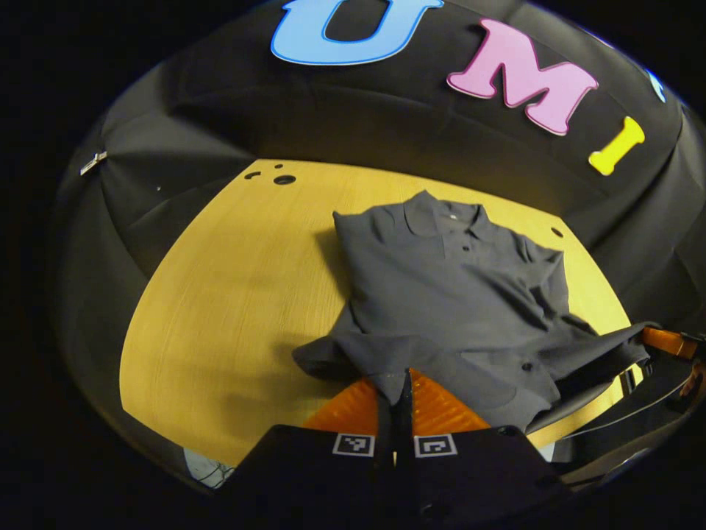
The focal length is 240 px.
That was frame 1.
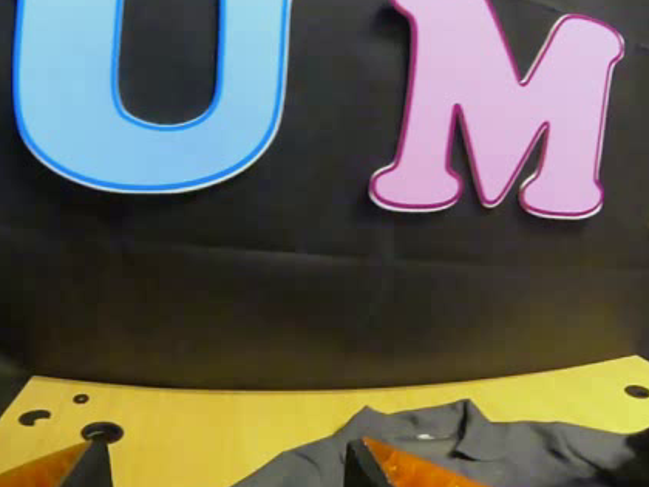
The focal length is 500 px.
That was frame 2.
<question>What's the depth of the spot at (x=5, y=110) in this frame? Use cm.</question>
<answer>~40.9cm</answer>
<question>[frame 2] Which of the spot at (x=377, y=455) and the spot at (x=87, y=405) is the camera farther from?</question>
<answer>The spot at (x=87, y=405)</answer>
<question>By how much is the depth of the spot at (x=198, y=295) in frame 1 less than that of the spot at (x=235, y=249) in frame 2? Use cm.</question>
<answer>26.5cm</answer>
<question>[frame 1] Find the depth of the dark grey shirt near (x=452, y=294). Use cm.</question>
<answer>~26.6cm</answer>
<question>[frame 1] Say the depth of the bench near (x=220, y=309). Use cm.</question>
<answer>~26.9cm</answer>
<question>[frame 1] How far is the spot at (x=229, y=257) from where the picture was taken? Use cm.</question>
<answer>~33.3cm</answer>
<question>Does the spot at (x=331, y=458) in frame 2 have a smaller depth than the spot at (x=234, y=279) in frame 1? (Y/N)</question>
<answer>N</answer>
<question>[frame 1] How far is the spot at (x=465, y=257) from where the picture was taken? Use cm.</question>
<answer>~32.1cm</answer>
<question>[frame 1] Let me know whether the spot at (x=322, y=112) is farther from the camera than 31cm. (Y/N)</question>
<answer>Y</answer>
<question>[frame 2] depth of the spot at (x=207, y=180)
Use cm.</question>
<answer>~49.2cm</answer>
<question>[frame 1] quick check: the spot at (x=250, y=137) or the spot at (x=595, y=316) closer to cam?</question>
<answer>The spot at (x=595, y=316)</answer>
